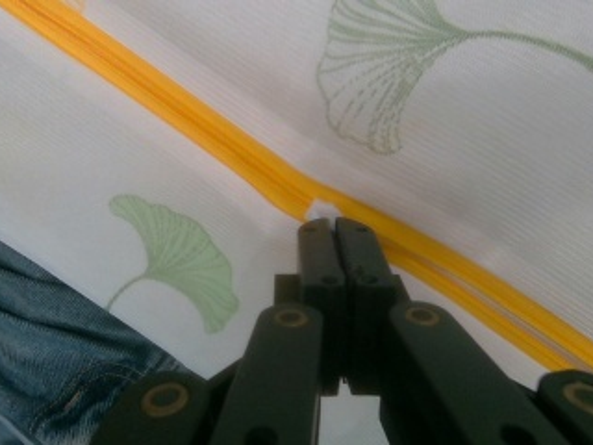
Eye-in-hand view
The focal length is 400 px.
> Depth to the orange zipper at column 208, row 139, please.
Estimated at 12.3 centimetres.
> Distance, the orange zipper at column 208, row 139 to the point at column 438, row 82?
Somewhere around 6.7 centimetres.
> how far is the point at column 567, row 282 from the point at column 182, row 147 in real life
Approximately 12.1 centimetres.
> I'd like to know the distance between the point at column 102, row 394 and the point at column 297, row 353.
It comes to 18.4 centimetres.
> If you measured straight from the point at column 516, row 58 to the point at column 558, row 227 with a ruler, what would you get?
The distance is about 4.7 centimetres.
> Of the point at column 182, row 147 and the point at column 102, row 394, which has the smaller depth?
Going with the point at column 182, row 147.
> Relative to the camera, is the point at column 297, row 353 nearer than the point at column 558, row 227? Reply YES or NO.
YES
